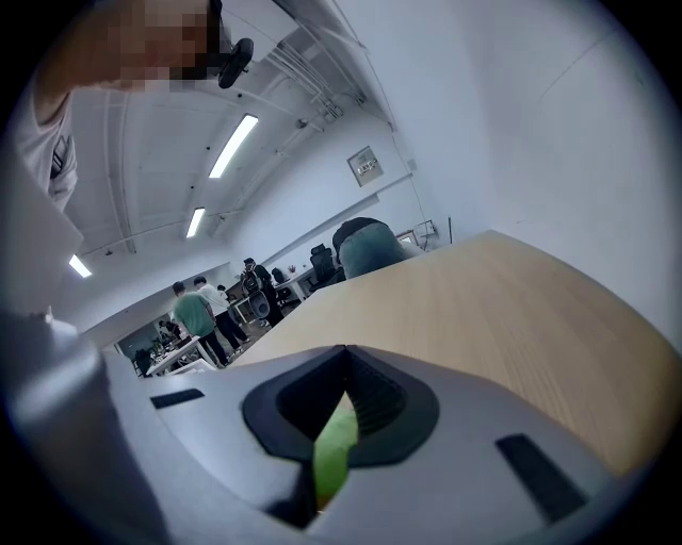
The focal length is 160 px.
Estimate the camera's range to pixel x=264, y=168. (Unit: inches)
Pixel x=264, y=168 sits about 105.9 in away.
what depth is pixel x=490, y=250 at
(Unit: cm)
About 40.3 cm from the camera.
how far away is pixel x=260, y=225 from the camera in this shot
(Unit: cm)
I'd estimate 363.3 cm.
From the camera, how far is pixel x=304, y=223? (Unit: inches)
Around 124.8 in.
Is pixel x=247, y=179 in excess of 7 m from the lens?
nope
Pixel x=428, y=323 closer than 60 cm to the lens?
yep
